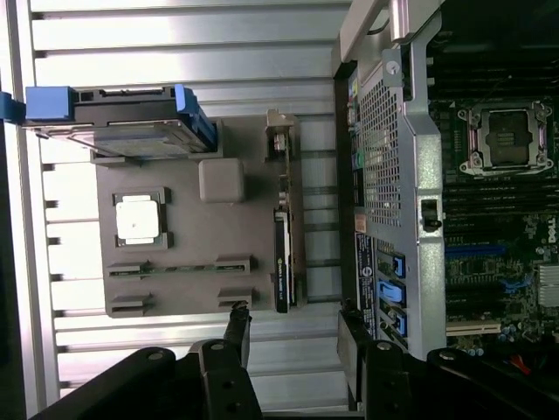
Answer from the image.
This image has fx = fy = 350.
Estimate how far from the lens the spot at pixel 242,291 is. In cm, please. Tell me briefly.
I'd estimate 36.3 cm.
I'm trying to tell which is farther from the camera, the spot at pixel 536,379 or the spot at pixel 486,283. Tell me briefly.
Looks like the spot at pixel 486,283.
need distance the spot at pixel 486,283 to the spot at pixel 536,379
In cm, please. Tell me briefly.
Looks like 9.5 cm.
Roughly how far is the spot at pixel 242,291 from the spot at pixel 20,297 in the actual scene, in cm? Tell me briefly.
Straight line: 24.4 cm.
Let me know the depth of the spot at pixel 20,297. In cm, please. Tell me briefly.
I'd say 37.1 cm.
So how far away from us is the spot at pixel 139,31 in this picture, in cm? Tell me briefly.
Somewhere near 36.7 cm.
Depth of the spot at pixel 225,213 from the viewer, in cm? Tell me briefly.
Its depth is about 36.9 cm.
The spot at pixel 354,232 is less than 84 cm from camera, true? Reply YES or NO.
YES
